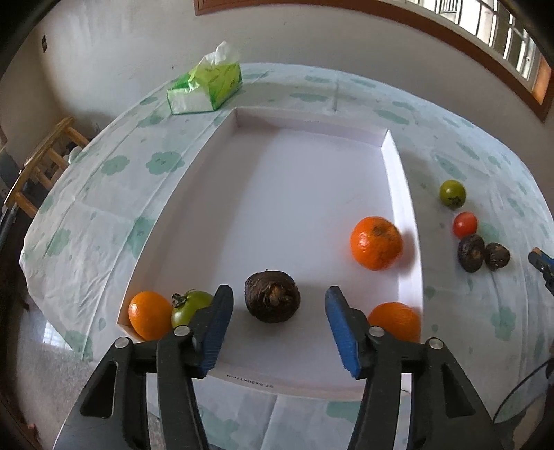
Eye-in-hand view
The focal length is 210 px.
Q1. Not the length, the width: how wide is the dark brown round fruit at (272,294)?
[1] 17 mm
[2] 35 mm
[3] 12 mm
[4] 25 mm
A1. [2] 35 mm

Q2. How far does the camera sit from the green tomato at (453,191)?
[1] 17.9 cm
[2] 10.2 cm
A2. [1] 17.9 cm

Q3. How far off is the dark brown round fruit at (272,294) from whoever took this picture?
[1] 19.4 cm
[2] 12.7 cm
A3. [2] 12.7 cm

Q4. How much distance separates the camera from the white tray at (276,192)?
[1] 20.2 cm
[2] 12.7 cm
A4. [1] 20.2 cm

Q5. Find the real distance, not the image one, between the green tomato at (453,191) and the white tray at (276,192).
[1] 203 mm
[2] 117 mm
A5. [1] 203 mm

